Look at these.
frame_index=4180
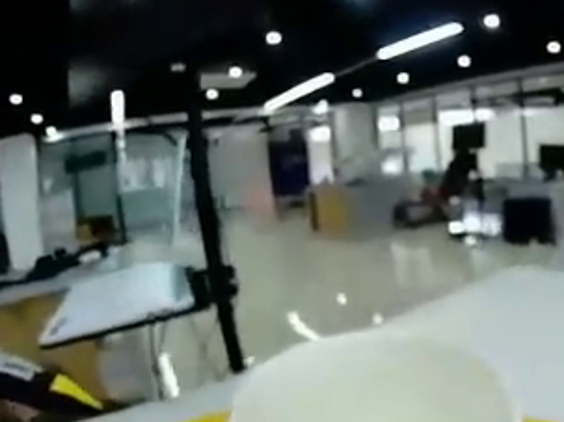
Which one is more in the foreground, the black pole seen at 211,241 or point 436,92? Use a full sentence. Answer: Of the black pole seen at 211,241 and point 436,92, the lower depth value goes to the black pole seen at 211,241.
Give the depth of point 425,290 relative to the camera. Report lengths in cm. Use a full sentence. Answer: In this image, the depth of point 425,290 is roughly 319 cm.
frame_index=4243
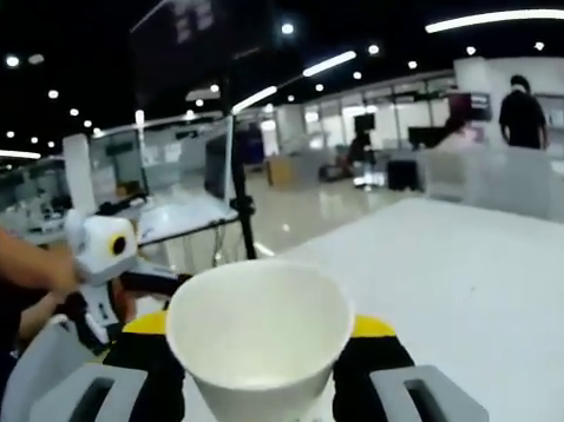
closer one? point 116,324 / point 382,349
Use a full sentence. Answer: For point 116,324 versus point 382,349, closer to the camera is point 382,349.
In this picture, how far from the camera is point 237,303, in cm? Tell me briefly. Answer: Looking through the camera, point 237,303 is about 10 cm away.
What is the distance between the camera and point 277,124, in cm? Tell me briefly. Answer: From the lens, point 277,124 is about 581 cm away.
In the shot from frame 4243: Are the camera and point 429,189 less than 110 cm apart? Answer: no
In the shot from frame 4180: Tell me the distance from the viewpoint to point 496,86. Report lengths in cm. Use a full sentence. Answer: Judging by eye, point 496,86 is 514 cm from the camera.
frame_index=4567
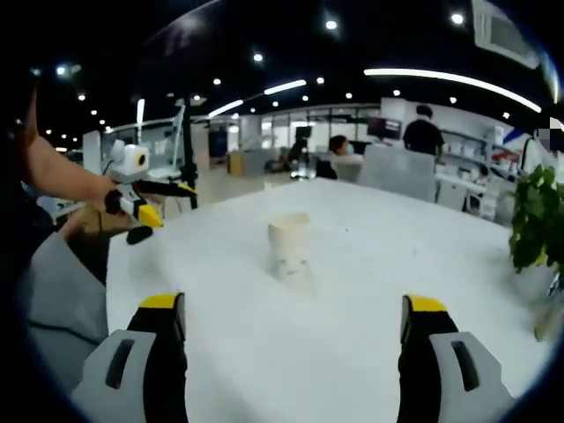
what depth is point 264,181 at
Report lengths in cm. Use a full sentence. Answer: From where the picture was taken, point 264,181 is about 486 cm away.
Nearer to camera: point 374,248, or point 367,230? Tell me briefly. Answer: Depth-wise, of point 374,248 and point 367,230, the nearer is point 374,248.
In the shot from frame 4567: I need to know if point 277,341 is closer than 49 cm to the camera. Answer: yes
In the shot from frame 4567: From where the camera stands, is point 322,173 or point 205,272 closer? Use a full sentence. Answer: Comparing point 322,173 with point 205,272, the nearer to the camera is point 205,272.
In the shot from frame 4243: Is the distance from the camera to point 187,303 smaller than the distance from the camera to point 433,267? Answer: yes
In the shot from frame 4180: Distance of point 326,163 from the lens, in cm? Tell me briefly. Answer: From the lens, point 326,163 is about 599 cm away.
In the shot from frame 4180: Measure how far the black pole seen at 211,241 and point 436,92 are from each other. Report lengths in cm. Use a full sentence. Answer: The Euclidean distance from the black pole seen at 211,241 to point 436,92 measures 564 cm.
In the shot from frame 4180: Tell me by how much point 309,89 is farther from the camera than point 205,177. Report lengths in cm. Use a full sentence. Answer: The additional distance from the camera to point 309,89, beyond point 205,177, is 516 cm.
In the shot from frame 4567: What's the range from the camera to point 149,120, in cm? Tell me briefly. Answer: The z-distance from the camera to point 149,120 is 445 cm.
